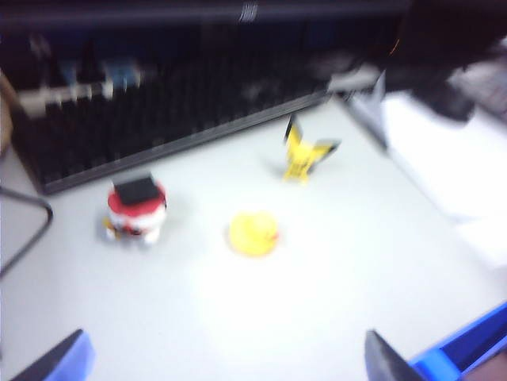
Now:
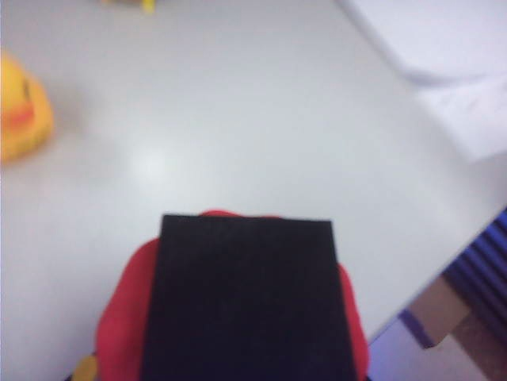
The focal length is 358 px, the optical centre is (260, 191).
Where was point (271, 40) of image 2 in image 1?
[370, 198]
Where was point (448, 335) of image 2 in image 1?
out of view
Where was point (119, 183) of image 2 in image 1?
[306, 266]
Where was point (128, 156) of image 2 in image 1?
[308, 255]
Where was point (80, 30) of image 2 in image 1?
[279, 197]
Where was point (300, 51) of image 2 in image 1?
[387, 203]
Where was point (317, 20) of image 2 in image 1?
[396, 184]
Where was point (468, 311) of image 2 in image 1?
out of view
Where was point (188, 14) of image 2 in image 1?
[327, 186]
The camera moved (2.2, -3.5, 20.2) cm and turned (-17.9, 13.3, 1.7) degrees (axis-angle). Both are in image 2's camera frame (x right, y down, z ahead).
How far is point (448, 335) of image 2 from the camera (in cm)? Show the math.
Same point in image 1: out of view, so can't triangulate
Estimated depth: about 74.5 cm
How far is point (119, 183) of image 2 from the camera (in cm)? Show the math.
Same point in image 1: (306, 266)
Lens distortion: small
Corrected for the turn = (306, 266) rotated by (17.9, -13.3, -1.7) degrees = (222, 152)
Shift in x = 222 - 119 = 103 px
Pixels from centre = 222 - 260 = -38 px
Depth = (focal length * move right - pixels from centre * move ahead) / shift = (358 * 2.2 - (-38) * 20.2) / 103 = (787.6 - (-767.6)) / 103 = 1555.2 / 103 = 15.1 cm
